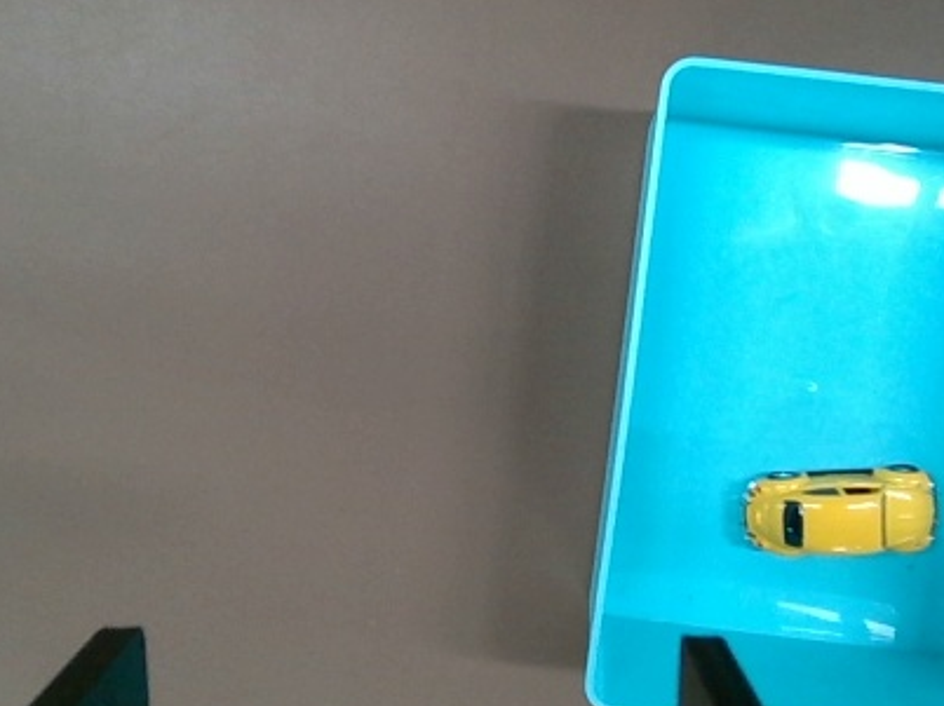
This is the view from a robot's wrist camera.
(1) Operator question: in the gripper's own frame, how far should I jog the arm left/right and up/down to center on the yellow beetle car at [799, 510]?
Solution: right 7.4 in / down 3.1 in
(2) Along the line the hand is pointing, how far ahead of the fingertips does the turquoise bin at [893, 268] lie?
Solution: 13.8 in
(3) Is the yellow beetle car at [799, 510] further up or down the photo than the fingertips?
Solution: up
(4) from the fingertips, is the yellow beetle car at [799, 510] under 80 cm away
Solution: yes
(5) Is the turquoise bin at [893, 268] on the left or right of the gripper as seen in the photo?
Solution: right
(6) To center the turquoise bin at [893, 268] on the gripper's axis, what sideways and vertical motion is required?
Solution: right 9.7 in / up 2.0 in
